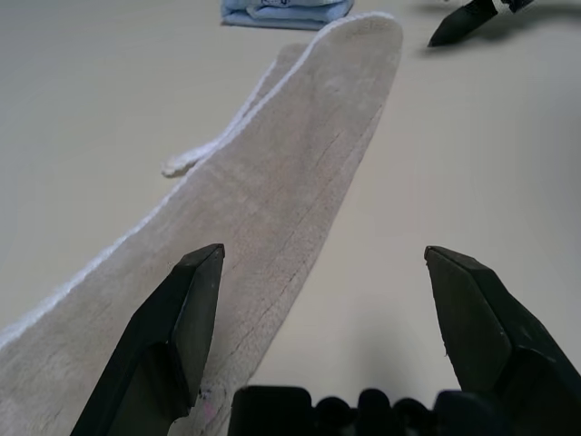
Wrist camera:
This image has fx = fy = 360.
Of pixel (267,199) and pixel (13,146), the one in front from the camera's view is pixel (267,199).
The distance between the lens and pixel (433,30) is 43.4 cm.
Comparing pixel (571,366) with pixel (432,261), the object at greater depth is pixel (432,261).
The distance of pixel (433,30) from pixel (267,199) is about 34.3 cm.
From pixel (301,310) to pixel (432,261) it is 9.8 cm.
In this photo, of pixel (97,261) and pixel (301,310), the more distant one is pixel (97,261).
